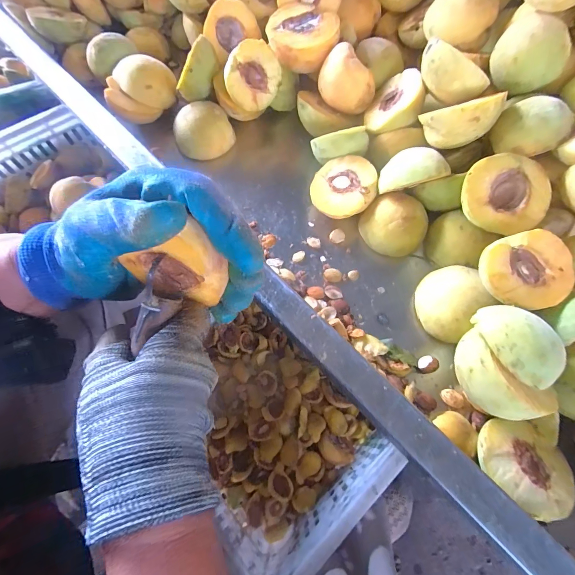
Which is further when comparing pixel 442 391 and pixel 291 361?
pixel 291 361

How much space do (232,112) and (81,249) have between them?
28.5cm

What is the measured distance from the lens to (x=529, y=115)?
10.52 inches

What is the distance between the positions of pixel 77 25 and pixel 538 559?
2.160 feet

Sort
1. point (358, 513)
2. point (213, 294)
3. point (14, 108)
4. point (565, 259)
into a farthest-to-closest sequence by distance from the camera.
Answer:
point (14, 108), point (358, 513), point (565, 259), point (213, 294)

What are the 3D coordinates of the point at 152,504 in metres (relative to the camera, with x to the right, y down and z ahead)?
(-0.058, 0.093, 0.140)

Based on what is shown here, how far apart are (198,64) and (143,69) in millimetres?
64

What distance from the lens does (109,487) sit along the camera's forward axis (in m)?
0.141

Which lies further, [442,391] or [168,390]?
[442,391]

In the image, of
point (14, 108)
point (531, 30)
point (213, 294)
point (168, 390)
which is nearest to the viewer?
point (168, 390)

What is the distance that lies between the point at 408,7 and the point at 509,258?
1.075 ft

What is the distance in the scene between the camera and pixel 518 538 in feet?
0.641

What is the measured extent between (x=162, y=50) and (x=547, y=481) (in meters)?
0.605

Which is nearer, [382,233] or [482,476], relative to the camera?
[482,476]

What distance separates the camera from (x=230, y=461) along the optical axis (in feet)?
1.550

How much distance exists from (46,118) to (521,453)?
81.8cm

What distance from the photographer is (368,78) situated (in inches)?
12.80

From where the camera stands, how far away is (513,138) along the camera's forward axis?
278 mm

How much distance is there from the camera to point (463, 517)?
56.4 centimetres

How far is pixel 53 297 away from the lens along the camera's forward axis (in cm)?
20.6

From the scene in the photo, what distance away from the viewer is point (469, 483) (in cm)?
20.7

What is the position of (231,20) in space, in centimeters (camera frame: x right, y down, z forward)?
(-6.3, -30.0, 36.9)

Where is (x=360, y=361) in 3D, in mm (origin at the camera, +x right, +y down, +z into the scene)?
(52, 53, 234)
